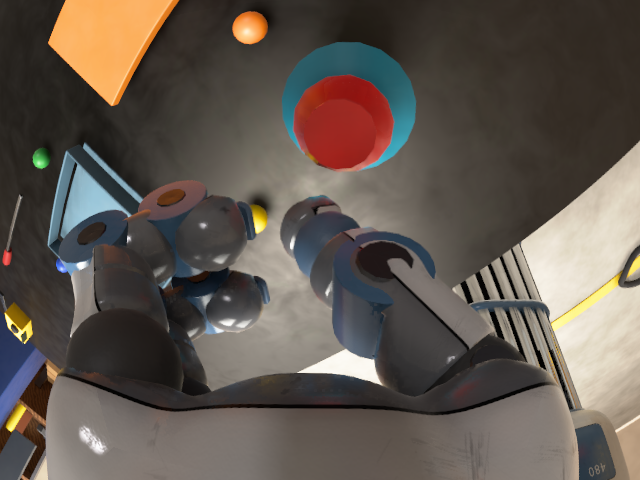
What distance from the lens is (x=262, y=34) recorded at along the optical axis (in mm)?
224

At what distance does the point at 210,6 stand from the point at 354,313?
0.312m

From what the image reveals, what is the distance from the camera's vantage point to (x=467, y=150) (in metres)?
0.274

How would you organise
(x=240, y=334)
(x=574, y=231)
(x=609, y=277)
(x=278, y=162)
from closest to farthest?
(x=278, y=162)
(x=240, y=334)
(x=574, y=231)
(x=609, y=277)

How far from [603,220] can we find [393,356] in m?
1.730

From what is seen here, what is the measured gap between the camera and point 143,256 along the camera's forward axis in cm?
7.0

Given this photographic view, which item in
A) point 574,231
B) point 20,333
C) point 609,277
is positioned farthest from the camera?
point 609,277

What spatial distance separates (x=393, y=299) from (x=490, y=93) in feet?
0.902

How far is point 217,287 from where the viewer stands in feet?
0.308

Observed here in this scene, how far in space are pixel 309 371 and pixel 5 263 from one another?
1.788 m

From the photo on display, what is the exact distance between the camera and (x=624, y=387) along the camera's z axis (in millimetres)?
1851

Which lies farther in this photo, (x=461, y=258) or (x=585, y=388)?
(x=585, y=388)

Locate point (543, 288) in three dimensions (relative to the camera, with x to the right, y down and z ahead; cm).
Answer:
(119.7, 26.0, 132.5)

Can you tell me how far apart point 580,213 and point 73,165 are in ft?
5.730

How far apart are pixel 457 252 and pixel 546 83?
0.218 meters

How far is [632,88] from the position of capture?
18.8 cm

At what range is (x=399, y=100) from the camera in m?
0.129

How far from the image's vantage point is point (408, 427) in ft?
0.103

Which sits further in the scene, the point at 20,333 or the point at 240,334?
the point at 20,333

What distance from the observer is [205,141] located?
305 mm

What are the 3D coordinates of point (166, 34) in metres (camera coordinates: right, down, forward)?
(-0.161, -0.215, 0.242)

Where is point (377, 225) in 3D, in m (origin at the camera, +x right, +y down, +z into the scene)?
(0.063, -0.016, 0.333)

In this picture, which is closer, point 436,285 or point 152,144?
point 436,285
